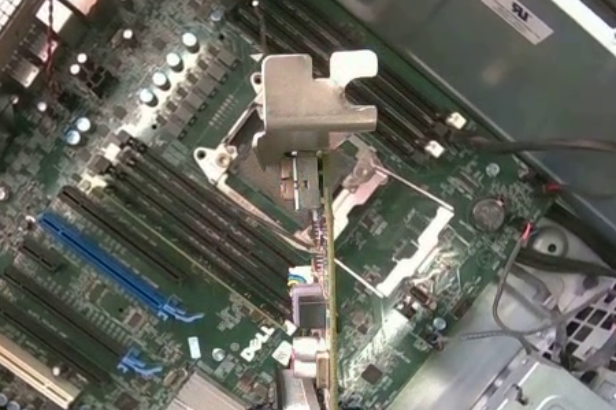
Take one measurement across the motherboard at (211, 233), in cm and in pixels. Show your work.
True span: about 29.3 cm
Edge pixels: (22, 95), (410, 378)
Apparent span = sqrt((410 - 22)^2 + (378 - 95)^2) = 480 px
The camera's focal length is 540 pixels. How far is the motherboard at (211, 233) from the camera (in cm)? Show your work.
Depth = focal length * true span / apparent span = 540 * 29.3 / 480 = 33.0 cm
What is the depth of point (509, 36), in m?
0.233
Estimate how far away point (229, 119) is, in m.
0.322
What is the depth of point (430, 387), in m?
0.365
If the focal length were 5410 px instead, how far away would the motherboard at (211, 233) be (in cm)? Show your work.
Depth = focal length * true span / apparent span = 5410 * 29.3 / 480 = 330.2 cm
